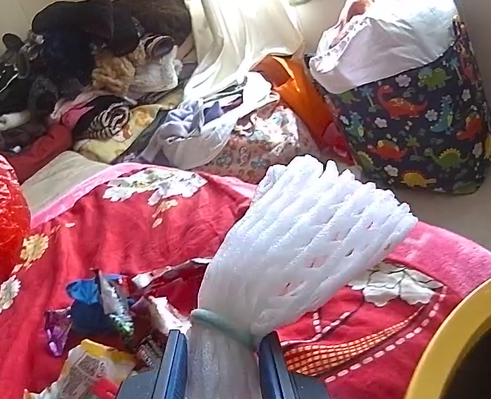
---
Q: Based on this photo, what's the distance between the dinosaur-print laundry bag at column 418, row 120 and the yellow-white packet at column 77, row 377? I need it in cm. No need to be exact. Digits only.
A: 107
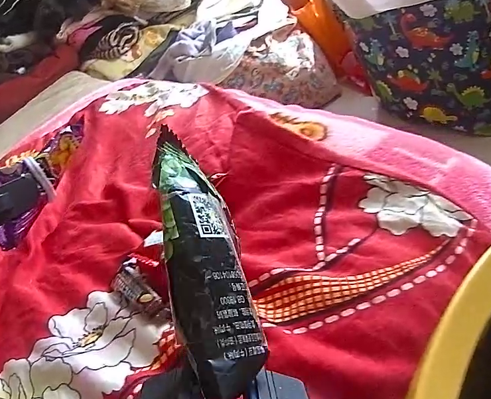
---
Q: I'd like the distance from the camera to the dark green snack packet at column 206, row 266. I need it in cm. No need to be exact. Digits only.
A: 9
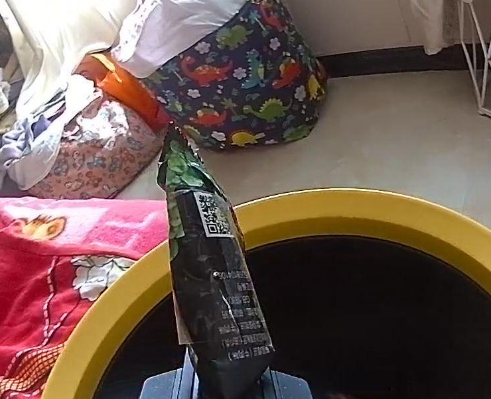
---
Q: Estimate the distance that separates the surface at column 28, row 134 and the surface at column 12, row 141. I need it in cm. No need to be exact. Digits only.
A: 14
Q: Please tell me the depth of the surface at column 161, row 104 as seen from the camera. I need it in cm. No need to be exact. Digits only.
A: 132
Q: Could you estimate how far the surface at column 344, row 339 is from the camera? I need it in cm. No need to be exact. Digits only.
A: 26
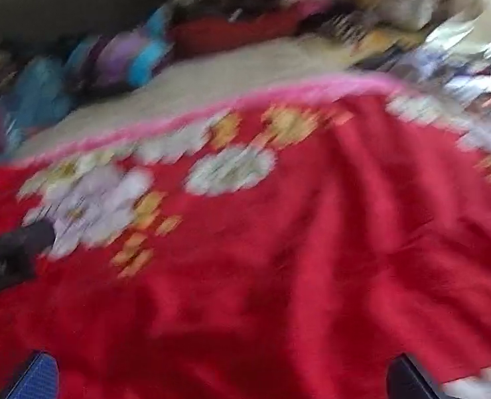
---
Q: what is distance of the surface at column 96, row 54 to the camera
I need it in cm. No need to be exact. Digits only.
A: 112
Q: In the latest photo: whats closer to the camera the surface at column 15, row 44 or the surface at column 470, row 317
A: surface at column 470, row 317
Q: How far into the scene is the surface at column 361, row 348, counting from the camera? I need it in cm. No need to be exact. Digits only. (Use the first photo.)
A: 26
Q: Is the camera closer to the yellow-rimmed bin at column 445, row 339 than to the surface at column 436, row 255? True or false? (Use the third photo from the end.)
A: true
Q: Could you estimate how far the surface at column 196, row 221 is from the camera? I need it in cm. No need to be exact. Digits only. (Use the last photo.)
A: 40
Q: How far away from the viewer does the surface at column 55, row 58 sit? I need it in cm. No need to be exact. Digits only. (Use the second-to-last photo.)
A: 157
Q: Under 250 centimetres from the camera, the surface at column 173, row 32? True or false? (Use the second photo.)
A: true
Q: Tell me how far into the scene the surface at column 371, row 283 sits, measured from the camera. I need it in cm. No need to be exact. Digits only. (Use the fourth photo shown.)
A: 27
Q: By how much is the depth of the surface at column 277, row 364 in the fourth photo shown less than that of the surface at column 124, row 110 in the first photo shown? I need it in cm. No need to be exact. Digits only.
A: 151
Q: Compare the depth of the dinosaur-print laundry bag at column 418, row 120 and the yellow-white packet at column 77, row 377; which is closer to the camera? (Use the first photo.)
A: yellow-white packet
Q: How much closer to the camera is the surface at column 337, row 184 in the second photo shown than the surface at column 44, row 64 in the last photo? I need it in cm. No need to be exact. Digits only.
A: 82
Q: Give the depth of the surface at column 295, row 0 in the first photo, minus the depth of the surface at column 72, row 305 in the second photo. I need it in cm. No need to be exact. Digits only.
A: 134
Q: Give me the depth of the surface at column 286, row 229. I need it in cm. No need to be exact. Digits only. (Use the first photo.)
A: 13
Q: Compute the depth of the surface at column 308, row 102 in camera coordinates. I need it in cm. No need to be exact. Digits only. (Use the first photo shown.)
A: 166
